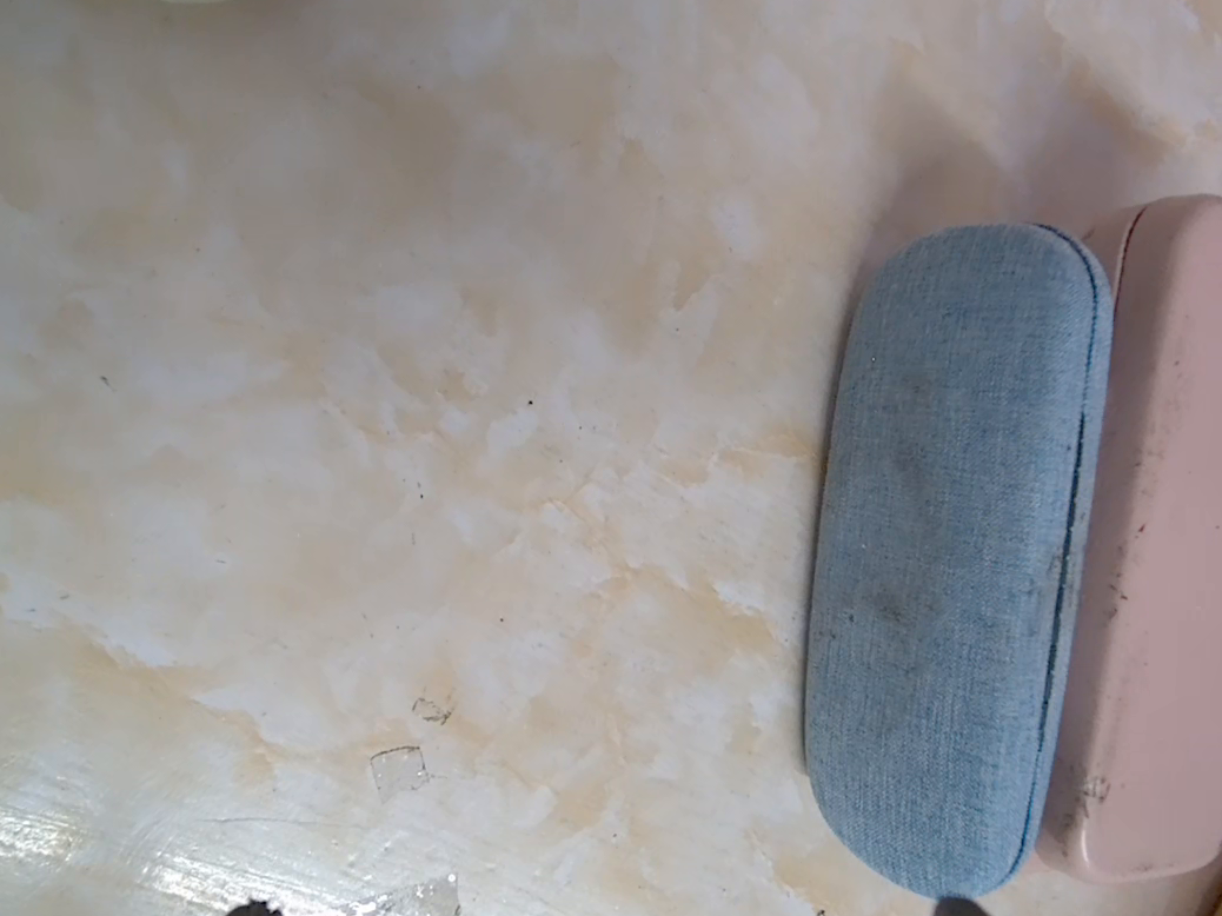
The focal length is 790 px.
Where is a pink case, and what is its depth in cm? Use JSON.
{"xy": [1215, 278], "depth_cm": 18.4}
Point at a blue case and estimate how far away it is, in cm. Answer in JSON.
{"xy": [964, 439], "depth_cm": 18.3}
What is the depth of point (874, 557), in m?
0.203
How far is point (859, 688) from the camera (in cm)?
20.5
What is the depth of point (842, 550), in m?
0.211
